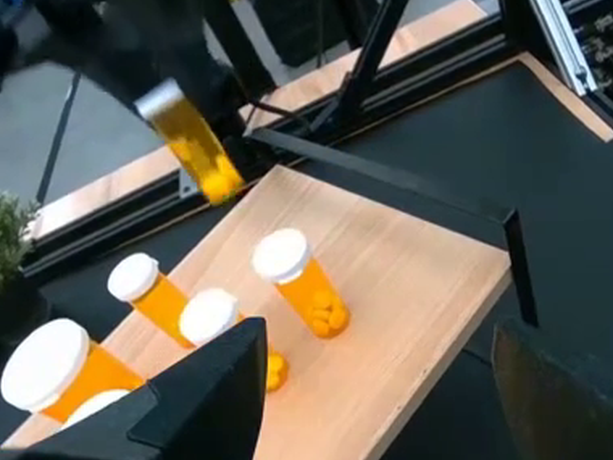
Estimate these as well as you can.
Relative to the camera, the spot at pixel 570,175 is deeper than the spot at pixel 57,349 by 19.8 centimetres.
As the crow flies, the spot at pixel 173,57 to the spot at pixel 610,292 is 32.7 centimetres.
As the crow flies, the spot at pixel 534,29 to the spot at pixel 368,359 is 46.7 centimetres.
